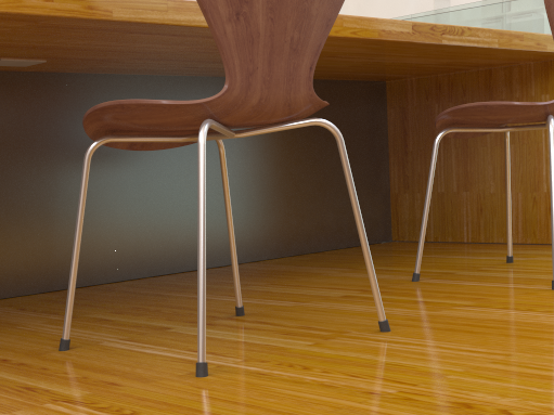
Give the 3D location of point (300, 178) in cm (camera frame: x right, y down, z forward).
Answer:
(8, -9, 309)

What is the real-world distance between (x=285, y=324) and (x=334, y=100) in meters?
1.57

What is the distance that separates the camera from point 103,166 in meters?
2.56

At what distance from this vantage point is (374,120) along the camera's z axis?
3.35 metres

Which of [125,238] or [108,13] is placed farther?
[125,238]

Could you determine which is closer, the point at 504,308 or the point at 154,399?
the point at 154,399

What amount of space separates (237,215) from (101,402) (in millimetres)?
1707

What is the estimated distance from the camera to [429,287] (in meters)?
2.15

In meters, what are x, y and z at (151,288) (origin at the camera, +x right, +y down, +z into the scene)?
(-0.32, 0.20, 2.40)

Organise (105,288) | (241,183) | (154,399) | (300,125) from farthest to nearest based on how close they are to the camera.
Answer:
(241,183) > (105,288) > (300,125) > (154,399)

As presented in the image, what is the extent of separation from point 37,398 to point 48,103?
52.1 inches

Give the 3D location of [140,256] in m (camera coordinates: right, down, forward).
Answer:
(-0.38, 0.13, 2.64)

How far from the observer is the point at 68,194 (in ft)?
8.13

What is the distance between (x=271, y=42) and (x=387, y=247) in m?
1.81

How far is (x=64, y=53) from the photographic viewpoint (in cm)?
211

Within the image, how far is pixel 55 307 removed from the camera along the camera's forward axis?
2.14 m

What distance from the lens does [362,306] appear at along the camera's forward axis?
1.93 meters

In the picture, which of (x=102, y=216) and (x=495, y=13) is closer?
(x=102, y=216)

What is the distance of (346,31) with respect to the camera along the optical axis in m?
2.15

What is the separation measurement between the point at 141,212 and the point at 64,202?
0.25 metres

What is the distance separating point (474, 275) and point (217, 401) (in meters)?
1.27

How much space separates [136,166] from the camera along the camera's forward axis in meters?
2.63

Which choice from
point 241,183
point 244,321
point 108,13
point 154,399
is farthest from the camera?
point 241,183
